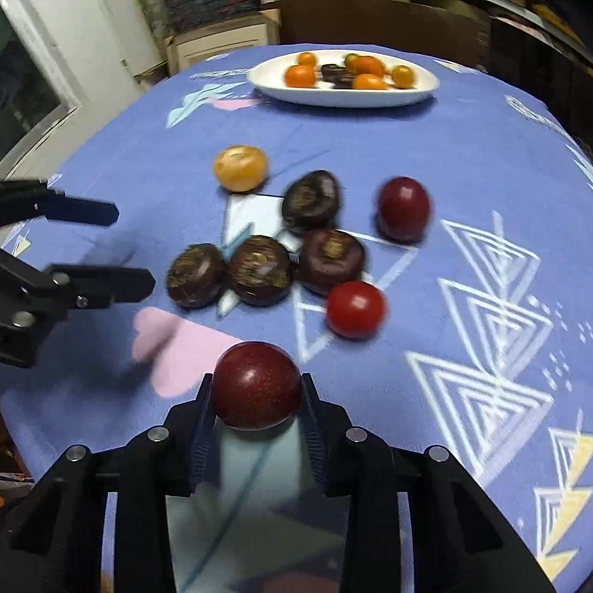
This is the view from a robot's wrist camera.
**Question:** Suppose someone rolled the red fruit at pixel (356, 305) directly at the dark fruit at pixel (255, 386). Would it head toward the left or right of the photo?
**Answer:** left

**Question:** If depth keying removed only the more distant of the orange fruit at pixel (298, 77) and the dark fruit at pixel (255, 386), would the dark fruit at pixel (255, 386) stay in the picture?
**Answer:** yes

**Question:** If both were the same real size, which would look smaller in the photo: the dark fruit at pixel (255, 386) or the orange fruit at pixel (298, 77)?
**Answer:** the orange fruit

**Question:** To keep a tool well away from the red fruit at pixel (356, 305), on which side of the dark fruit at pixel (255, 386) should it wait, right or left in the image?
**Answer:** left

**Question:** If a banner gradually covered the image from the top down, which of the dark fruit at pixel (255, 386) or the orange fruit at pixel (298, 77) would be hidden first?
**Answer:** the orange fruit

